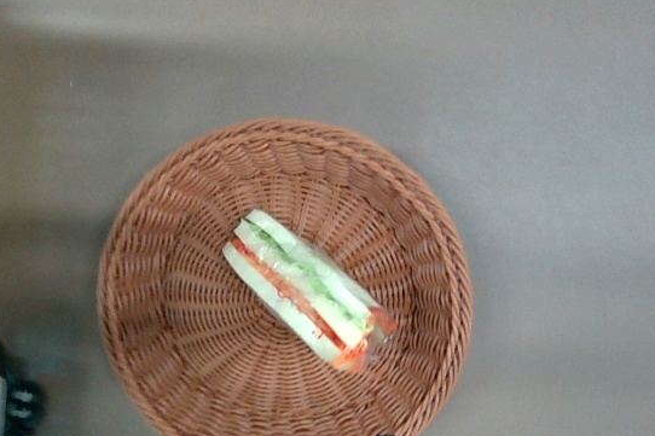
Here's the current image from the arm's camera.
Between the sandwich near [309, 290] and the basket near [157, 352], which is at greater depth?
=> It's the basket.
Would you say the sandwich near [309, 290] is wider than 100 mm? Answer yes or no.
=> no
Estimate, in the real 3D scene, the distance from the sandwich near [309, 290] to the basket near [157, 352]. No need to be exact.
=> Straight line: 18 cm.
